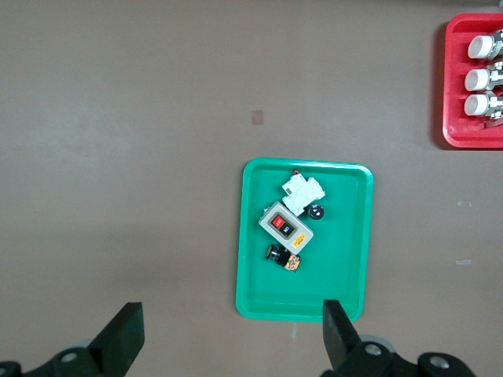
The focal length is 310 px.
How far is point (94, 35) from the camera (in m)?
0.615
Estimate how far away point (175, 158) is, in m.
0.631
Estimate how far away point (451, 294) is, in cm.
65.3
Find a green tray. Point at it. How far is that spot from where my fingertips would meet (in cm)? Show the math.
Where the fingertips would meet: pixel (234, 307), depth ≈ 16.4 cm
Green tray: pixel (271, 292), depth ≈ 64.7 cm
Ahead = object depth − fingertip depth = 64.7 − 16.4 = 48.3 cm
Right of the fingertips ≈ 4.8 cm
Down from the fingertips ≈ 15.2 cm
Total distance = √(ahead² + right² + down²) = √(48.3² + 4.8² + 15.2²) = 50.9 cm
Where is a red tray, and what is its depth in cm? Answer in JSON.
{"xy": [465, 131], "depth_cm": 63.1}
